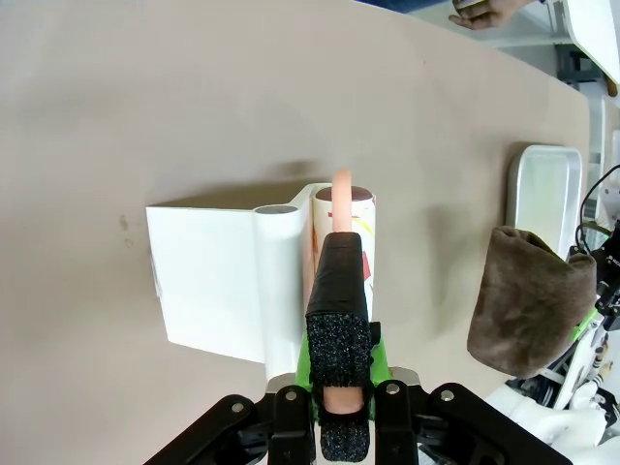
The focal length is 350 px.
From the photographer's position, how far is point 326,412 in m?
0.10

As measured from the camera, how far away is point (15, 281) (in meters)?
0.18

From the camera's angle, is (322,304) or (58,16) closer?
(322,304)

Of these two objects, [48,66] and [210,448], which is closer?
[210,448]

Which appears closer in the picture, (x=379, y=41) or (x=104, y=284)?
(x=104, y=284)

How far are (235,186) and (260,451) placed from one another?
190mm

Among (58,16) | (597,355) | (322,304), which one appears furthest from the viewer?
(597,355)

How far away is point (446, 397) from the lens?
0.09 m

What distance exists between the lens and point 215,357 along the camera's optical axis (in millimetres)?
272

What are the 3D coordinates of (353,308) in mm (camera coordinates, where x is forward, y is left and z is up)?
(104, -13, -21)

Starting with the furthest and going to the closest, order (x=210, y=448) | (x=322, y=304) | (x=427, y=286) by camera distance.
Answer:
(x=427, y=286)
(x=322, y=304)
(x=210, y=448)

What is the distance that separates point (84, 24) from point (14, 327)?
215mm

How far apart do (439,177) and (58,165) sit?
34.6 cm

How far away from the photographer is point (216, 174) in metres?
0.24

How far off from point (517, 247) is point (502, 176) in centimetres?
18.9

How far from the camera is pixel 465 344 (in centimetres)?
46.6

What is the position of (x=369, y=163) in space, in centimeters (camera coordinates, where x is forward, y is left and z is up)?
(30.4, -5.3, 6.6)

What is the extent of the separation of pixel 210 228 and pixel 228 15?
0.15 m

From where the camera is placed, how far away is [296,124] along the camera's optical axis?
261mm

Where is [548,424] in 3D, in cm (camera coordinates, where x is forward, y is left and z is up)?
(60.3, -55.8, -43.7)

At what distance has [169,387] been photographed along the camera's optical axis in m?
0.26

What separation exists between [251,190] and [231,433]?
0.638 ft

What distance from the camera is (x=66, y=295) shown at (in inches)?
7.94
